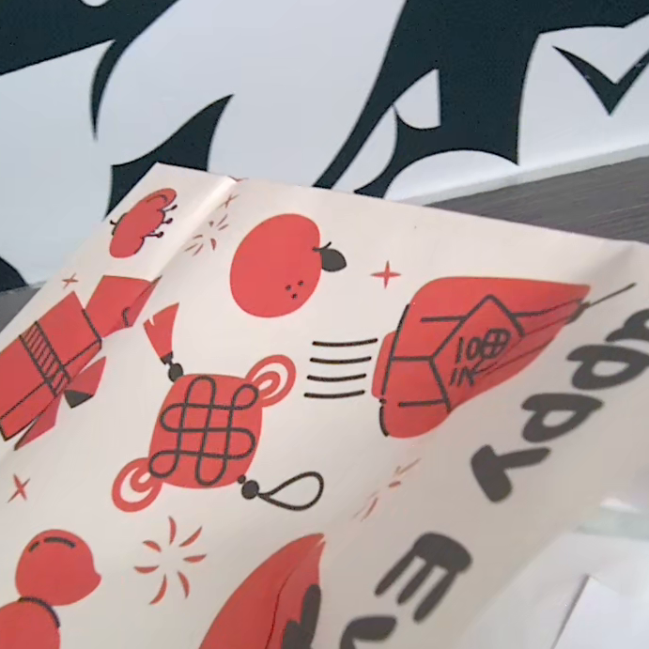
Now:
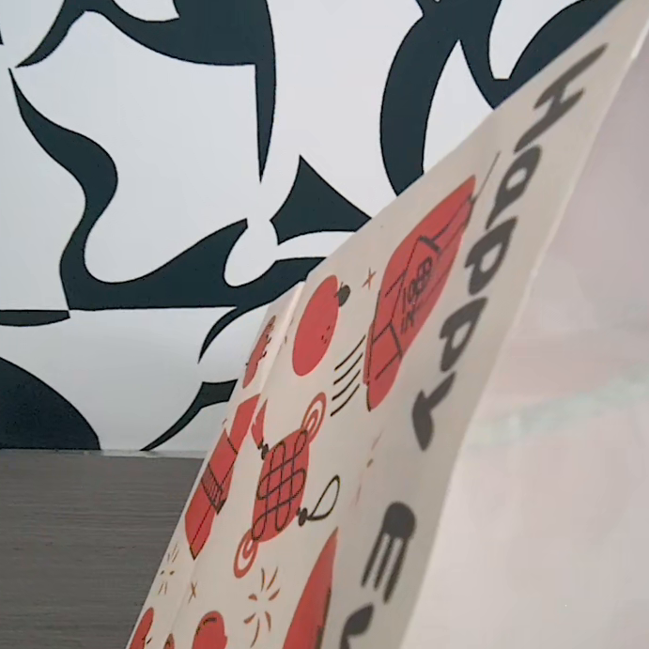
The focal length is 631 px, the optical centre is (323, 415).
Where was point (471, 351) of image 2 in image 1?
moved
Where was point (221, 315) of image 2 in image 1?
[97, 58]
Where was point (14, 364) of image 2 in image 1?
out of view
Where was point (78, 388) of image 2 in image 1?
out of view
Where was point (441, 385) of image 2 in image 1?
moved
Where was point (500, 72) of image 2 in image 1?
out of view
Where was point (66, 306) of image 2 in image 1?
out of view
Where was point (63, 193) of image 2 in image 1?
out of view
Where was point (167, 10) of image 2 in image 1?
out of view
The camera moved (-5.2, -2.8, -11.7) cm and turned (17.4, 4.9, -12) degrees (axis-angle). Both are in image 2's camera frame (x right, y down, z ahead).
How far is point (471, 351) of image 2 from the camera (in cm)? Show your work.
Same point in image 1: it moved, so can't triangulate
Depth by eye ≈ 9.1 cm
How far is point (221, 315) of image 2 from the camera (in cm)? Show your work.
Same point in image 1: (97, 58)
Lens distortion: small, but non-square pixels can throw off triangulation
Depth by eye ≈ 53.1 cm
